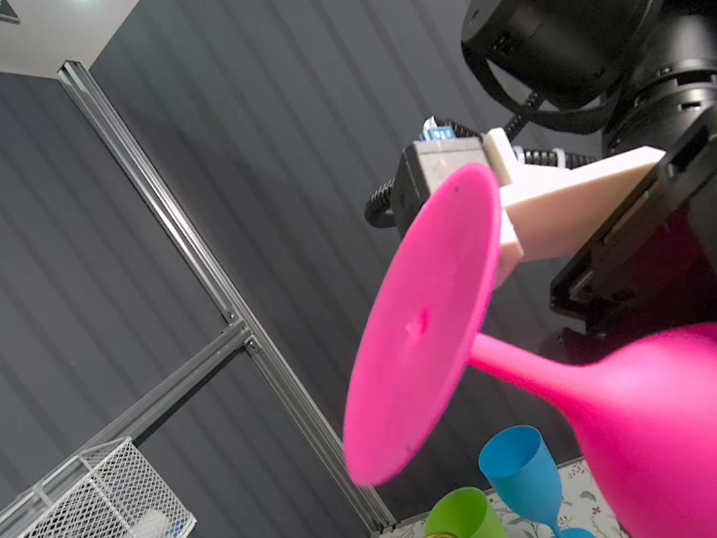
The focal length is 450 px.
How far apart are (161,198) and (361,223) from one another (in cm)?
35.7

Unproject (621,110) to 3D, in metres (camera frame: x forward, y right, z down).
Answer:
(0.205, 0.116, -0.065)

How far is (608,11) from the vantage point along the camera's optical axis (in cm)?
18.1

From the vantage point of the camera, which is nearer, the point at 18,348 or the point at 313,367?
the point at 18,348

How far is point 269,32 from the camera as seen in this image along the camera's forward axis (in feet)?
2.302

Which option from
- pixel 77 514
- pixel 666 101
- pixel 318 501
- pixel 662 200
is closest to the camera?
pixel 662 200

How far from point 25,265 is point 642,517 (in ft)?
2.198

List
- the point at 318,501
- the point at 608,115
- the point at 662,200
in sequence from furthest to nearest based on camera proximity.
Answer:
1. the point at 318,501
2. the point at 608,115
3. the point at 662,200

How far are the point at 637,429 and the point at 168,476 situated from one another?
613mm

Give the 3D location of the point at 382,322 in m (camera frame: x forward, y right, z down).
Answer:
(0.135, 0.007, 0.016)

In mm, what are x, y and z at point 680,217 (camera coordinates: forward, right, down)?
(140, 99, -14)

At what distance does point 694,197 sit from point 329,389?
77.0 cm

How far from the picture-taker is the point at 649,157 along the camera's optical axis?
15.8 centimetres

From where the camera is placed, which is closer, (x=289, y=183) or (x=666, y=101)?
(x=666, y=101)

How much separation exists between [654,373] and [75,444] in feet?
1.920

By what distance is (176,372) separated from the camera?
65.8cm

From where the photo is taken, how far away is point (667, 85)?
191mm

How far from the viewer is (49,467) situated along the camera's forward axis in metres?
0.475

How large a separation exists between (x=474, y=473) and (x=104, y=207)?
763 mm

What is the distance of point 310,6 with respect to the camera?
26.68 inches

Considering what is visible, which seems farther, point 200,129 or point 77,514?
point 200,129

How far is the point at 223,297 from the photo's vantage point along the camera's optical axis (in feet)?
2.711

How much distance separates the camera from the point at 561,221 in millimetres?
166
